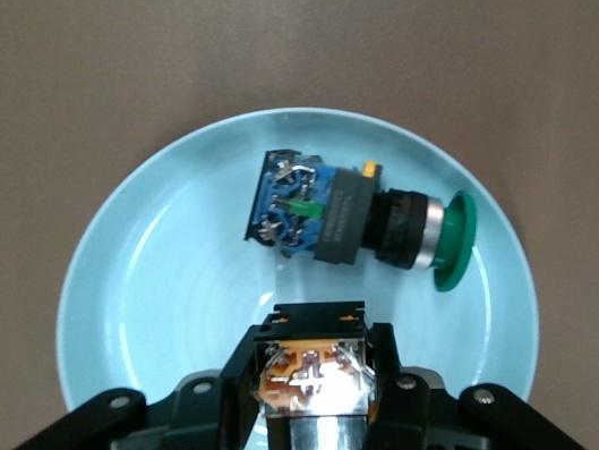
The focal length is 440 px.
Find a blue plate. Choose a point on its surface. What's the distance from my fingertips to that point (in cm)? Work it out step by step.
Where the fingertips would meet: at (320, 348), depth ≈ 16.4 cm
Blue plate: at (167, 286), depth ≈ 18.0 cm
Forward = object depth − fingertip depth = 18.0 − 16.4 = 1.6 cm
Right of the fingertips ≈ -6.4 cm
Down from the fingertips ≈ -2.0 cm
Straight-line distance = √(forward² + right² + down²) = √(1.6² + (-6.4)² + (-2.0)²) = 6.9 cm
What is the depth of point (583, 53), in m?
0.178
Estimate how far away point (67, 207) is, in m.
0.177
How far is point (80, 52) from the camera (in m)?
0.170
